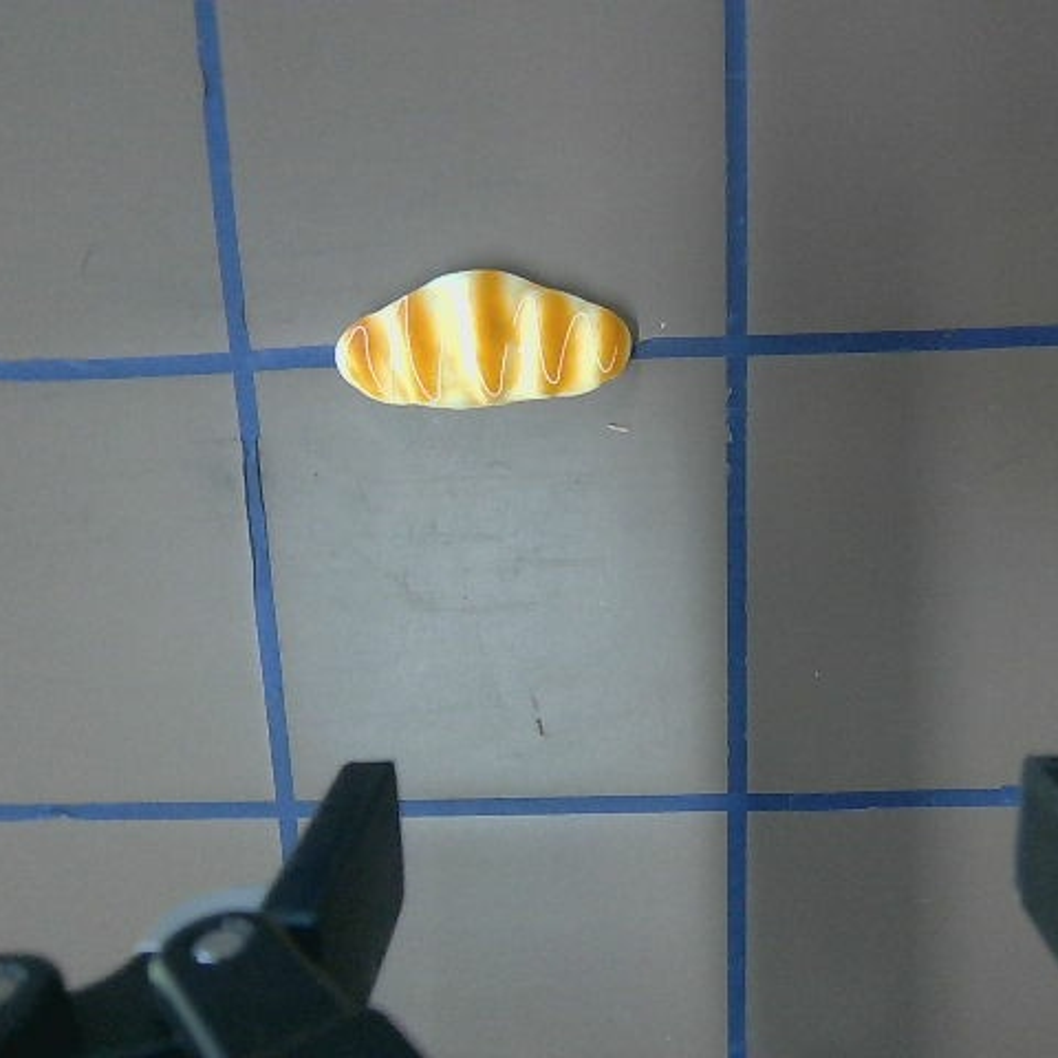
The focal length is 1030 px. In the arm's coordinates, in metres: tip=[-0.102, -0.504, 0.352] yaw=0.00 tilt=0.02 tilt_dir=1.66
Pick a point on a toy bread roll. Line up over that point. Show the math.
Toy bread roll: at (488, 344)
Going straight down, the gripper lands at: (676, 466)
Offset right in the picture ≈ -0.085 m
Offset up in the picture ≈ 0.062 m
Picture right, in the arm's axes = (cos(yaw), sin(yaw)) = (cos(0.00), sin(0.00)) = (1.000, 0.000)
Picture up, in the arm's axes = (-sin(yaw), cos(yaw)) = (0.000, 1.000)
Move = offset right × picture right + offset up × picture up = -0.085 × (1.000, 0.000) + 0.062 × (0.000, 1.000) = (-0.085, 0.062) m
Goal = tip + move = (-0.102, -0.504) + (-0.085, 0.062) = (-0.187, -0.442) m
Distance to move = √((-0.085)² + 0.062²) = 0.105 m
Already lined up (within 0.02 m)? 0.105 ≥ 0.02, so no
